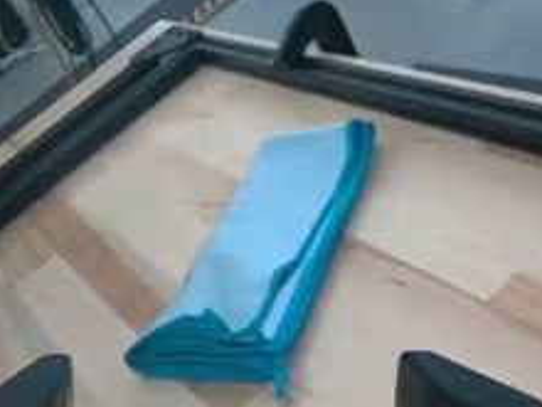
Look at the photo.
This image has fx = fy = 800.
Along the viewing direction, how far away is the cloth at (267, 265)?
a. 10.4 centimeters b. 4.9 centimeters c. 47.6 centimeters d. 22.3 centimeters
c
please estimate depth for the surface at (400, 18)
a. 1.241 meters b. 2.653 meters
b
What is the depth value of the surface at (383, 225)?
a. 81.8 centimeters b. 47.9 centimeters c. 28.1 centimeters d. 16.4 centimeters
b
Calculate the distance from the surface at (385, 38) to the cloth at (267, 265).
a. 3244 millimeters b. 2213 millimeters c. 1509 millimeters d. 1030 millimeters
b
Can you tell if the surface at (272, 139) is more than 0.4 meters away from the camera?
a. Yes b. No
a
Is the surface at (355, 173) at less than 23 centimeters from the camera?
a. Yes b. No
b
